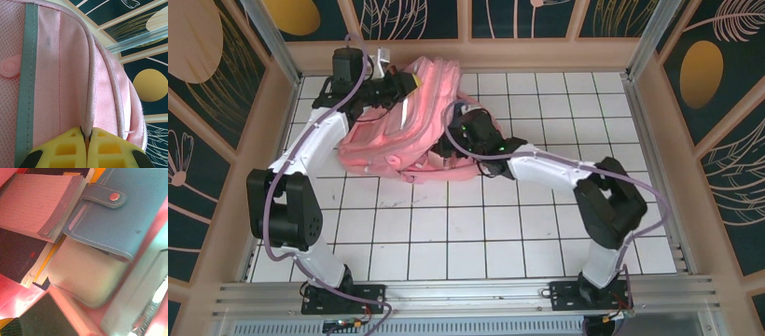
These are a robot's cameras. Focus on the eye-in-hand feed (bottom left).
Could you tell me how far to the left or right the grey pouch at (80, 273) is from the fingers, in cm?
Roughly 1.9 cm to the left.
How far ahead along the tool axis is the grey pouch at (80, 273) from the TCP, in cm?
Approximately 7.9 cm.
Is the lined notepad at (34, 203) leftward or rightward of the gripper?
That's left.
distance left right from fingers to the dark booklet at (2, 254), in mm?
Best guess: 127 mm to the left.
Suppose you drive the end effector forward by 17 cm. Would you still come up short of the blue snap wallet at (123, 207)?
No
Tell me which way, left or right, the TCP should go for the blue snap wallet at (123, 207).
Easy: right.
